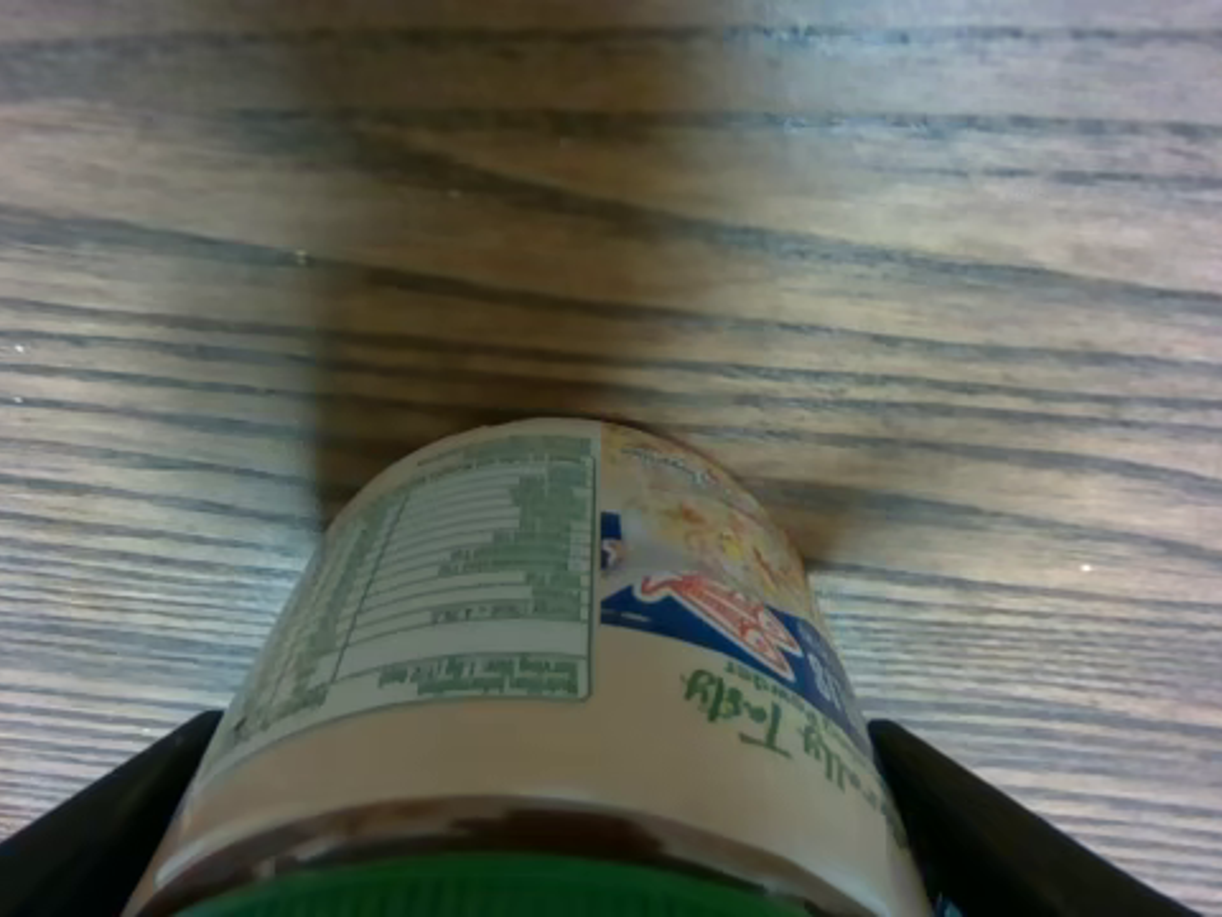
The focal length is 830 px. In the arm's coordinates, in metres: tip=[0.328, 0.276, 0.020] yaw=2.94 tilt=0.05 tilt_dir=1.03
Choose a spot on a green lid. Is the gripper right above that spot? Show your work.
Green lid: at (454, 877)
Where the gripper would land: (555, 622)
Offset right in the image ~ -0.006 m
Offset up in the image ~ 0.024 m (measured in the arm's xy plane; from this camera angle, the point appears below the landing spot)
Image right, in the arm's axes = (cos(yaw), sin(yaw)) = (cos(2.94), sin(2.94)) = (-0.980, 0.200)
Image up, in the arm's axes = (-sin(yaw), cos(yaw)) = (-0.200, -0.980)
Move = offset right * image right + offset up * image up = -0.006 * (-0.980, 0.200) + 0.024 * (-0.200, -0.980) = (0.001, -0.025) m
Goal = tip + move = (0.328, 0.276) + (0.001, -0.025) = (0.329, 0.251) m
Length of the move = sqrt(0.001**2 + (-0.025)**2) = 0.025 m
Lined up (within 0.02 m)? 0.025 >= 0.02, so no
